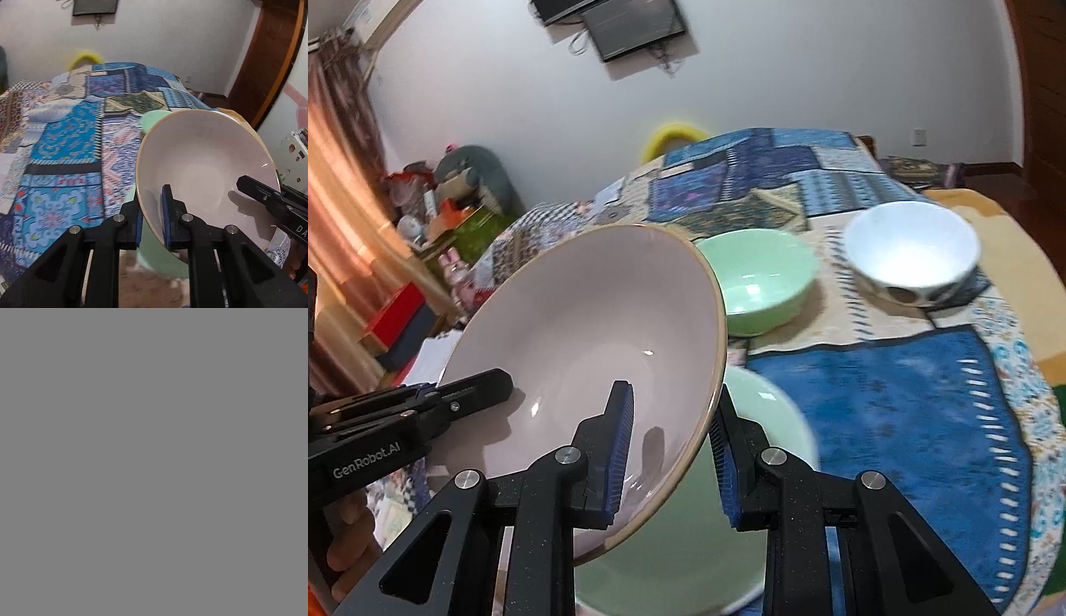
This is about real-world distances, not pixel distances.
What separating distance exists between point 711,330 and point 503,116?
1847mm

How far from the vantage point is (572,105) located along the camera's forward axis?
1.32 m

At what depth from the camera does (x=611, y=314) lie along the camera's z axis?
0.574ft

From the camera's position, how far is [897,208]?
0.31 m

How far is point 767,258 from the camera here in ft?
1.13

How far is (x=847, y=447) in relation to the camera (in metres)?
0.19

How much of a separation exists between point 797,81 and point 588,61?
95.6 centimetres

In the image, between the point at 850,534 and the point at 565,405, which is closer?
the point at 850,534

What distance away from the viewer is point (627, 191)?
2.762 ft

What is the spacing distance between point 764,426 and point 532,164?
1796 mm

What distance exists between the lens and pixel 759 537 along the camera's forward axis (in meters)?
0.14

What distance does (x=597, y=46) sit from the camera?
107.2cm

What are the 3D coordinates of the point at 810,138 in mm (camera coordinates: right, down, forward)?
(295, -398, 676)

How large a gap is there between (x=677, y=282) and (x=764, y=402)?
4.56 inches

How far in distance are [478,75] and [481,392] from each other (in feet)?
6.16

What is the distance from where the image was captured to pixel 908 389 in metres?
0.20

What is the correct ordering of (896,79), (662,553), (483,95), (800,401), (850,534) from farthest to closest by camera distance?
(483,95)
(896,79)
(800,401)
(662,553)
(850,534)

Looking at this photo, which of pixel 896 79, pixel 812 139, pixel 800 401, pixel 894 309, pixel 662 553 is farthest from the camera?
pixel 896 79

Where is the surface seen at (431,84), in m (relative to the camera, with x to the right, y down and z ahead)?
(-1.411, -1.285, 1.128)

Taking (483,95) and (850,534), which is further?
(483,95)

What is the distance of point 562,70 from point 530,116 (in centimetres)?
29.7

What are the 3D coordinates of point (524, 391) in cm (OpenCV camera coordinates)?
(-9.3, 4.8, 17.2)
